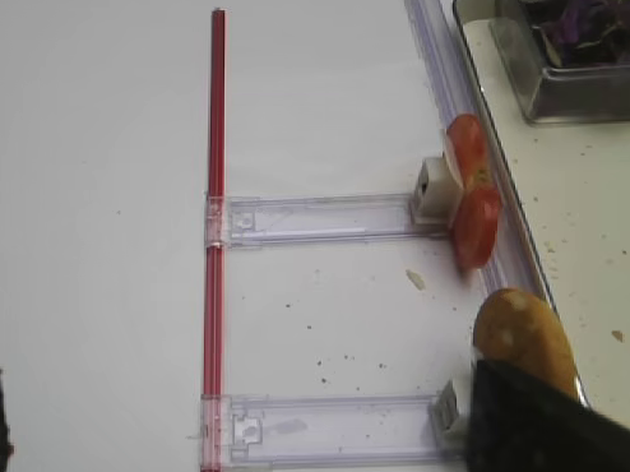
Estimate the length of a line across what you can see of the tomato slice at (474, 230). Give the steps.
Physical size ≈ 4.5 cm
Opposite edges: (468, 269), (481, 187)
Apparent size = √((481 - 468)² + (269 - 187)²) = 83 px
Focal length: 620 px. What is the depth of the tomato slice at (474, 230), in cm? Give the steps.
Distance = focal length × physical size / apparent size = 620 × 4.5 / 83 = 33.6 cm
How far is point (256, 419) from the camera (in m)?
0.315
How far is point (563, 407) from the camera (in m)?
0.095
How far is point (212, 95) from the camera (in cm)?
43.9
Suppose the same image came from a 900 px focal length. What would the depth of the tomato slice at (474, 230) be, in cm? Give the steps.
Distance = focal length × physical size / apparent size = 900 × 4.5 / 83 = 48.8 cm
